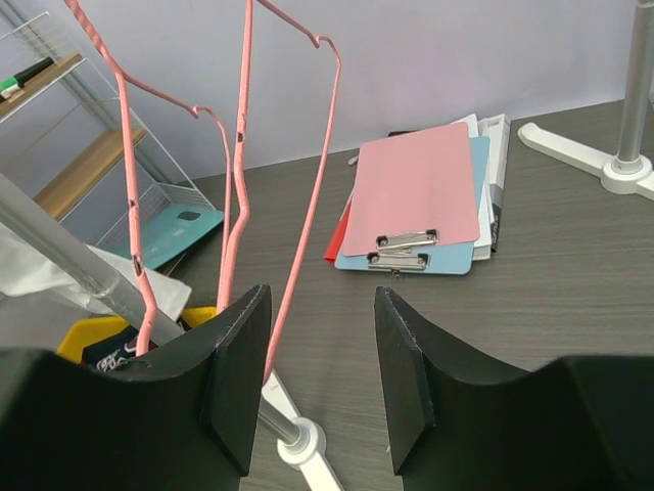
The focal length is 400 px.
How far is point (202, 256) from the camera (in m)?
0.877
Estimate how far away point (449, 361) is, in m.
0.077
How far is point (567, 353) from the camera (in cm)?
46.4
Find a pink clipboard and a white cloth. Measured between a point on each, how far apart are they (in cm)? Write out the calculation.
Pink clipboard: at (414, 183), depth: about 71.8 cm
White cloth: at (28, 271), depth: about 47.5 cm
Gap in the image plane: about 53.4 cm
Depth gap = 71.8 - 47.5 = 24.3 cm
Distance = sqrt(gap in the image plane^2 + depth gap^2) = sqrt(53.4^2 + 24.3^2) = 58.7 cm
